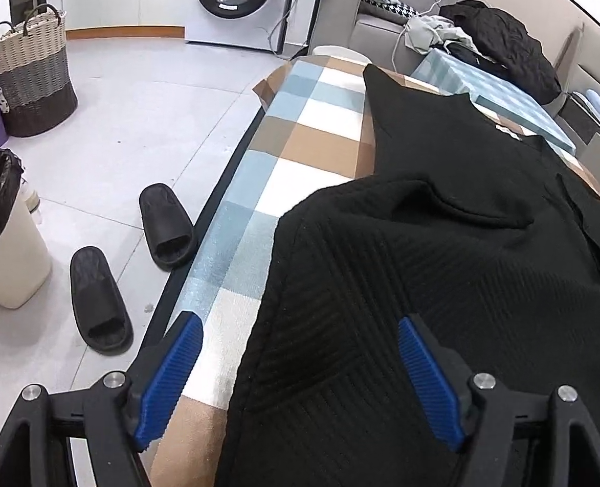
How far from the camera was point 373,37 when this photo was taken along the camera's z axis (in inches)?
52.91

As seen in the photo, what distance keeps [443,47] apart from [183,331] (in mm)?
1707

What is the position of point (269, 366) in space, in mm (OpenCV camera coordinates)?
(-14, 57, 138)

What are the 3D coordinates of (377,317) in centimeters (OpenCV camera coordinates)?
(4.0, 3.8, 15.8)

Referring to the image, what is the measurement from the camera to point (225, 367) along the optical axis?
0.517ft

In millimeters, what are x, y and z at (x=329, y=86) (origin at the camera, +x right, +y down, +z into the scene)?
(41, -218, 398)

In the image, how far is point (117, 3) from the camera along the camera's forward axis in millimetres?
1486

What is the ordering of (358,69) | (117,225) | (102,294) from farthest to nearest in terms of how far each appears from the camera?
(117,225)
(102,294)
(358,69)

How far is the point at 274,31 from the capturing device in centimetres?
158.2

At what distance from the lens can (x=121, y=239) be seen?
0.748 m

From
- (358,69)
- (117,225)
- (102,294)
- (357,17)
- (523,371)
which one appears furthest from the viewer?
(357,17)

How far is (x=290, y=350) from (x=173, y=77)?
1639mm

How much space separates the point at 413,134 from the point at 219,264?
0.257m

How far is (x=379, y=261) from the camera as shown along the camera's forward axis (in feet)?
0.535

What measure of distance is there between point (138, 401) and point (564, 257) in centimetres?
38.6

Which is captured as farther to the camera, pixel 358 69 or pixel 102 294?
pixel 102 294

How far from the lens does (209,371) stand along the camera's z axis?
0.154 m

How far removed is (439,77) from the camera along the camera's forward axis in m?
1.131

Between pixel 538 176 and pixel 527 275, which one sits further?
pixel 538 176

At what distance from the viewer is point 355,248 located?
0.161 metres

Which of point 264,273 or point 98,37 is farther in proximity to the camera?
point 98,37

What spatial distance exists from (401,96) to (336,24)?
131.2 centimetres

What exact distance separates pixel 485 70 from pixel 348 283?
168.9 cm
